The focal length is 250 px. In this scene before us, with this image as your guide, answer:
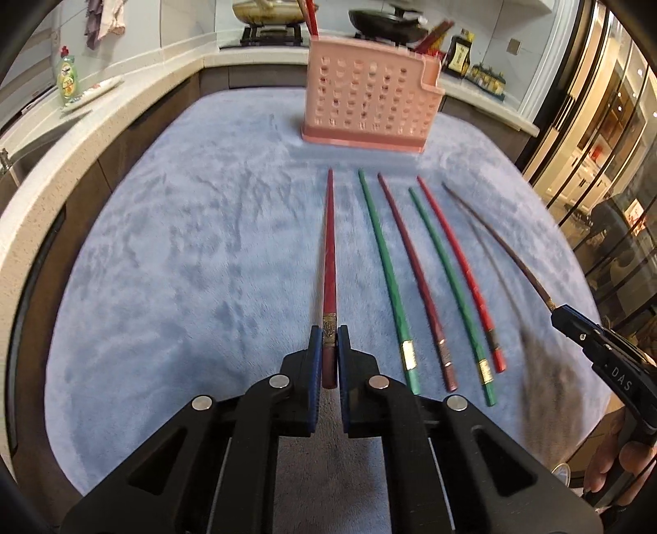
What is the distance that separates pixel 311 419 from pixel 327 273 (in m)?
0.124

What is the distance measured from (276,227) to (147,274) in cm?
12.1

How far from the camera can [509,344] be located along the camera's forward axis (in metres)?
0.176

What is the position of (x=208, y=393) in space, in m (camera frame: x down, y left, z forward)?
(0.081, 0.076, 0.133)

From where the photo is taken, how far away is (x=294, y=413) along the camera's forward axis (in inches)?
2.57

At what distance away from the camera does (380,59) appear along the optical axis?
0.213m

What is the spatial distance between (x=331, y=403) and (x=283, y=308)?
0.074 metres

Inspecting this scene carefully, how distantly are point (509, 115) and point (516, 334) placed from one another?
977 mm

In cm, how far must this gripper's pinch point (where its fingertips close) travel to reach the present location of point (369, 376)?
5.2

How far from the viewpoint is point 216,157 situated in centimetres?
26.6

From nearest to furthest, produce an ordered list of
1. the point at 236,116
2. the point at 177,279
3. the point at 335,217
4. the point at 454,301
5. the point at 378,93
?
the point at 177,279, the point at 454,301, the point at 335,217, the point at 378,93, the point at 236,116

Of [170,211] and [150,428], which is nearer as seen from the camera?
[150,428]

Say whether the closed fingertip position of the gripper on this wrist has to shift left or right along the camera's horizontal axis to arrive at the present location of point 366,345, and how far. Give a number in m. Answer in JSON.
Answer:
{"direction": "right", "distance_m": 0.026}

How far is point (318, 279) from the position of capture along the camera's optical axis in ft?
0.629

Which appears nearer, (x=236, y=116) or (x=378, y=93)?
(x=378, y=93)

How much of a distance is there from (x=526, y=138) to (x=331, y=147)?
3.529 feet

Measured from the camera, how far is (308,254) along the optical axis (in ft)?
0.666

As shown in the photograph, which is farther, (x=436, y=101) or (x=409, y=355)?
(x=436, y=101)

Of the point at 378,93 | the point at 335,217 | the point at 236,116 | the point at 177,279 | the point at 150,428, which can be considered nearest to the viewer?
the point at 150,428

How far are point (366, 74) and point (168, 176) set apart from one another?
26.0 centimetres

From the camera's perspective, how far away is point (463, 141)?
1.332 ft

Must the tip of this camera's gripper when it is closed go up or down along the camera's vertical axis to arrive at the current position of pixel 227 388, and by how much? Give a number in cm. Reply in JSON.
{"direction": "down", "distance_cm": 4.2}

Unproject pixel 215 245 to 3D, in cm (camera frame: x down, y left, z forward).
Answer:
(-1.7, 9.5, 19.6)

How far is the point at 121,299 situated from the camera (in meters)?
0.153

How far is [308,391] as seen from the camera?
0.239 feet

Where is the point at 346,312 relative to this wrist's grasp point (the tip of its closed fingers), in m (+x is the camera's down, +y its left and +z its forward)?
(-0.001, -0.013, 0.049)

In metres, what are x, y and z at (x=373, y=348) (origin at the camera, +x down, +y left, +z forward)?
(0.056, -0.031, 0.166)
